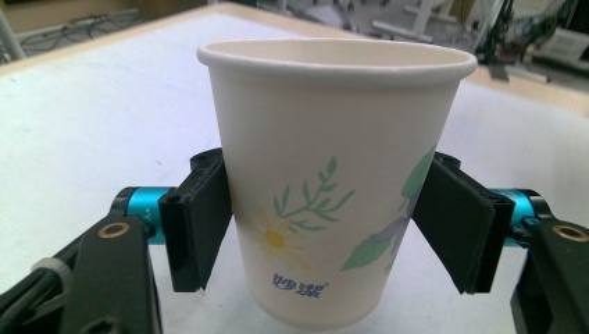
(1) what is distance between the flower-print cup at (327, 188) and point (270, 82)
Report lengths in centimetres. Use a full sentence.
Solution: A straight line from the flower-print cup at (327, 188) to point (270, 82) would be 2.6 cm long.
(2) what is distance between point (332, 174) and point (139, 93)
Report lengths in centimetres. Use a full sentence.
Solution: A straight line from point (332, 174) to point (139, 93) would be 23.7 cm long.
(3) what is distance between point (70, 61) and point (456, 17)
Report lengths in centimetres. Use a full sentence.
Solution: A straight line from point (70, 61) to point (456, 17) would be 322.1 cm long.
